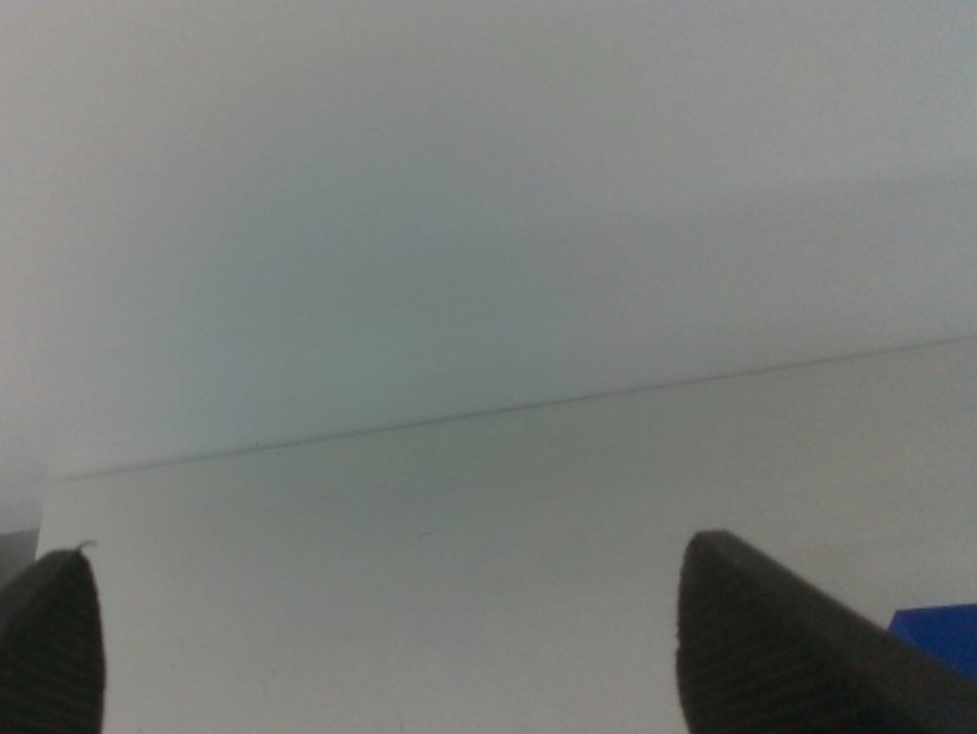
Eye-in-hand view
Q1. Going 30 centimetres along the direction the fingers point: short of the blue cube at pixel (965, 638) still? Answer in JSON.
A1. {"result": false}

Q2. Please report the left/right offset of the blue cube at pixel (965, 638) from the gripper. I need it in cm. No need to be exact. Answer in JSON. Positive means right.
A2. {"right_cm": 27}

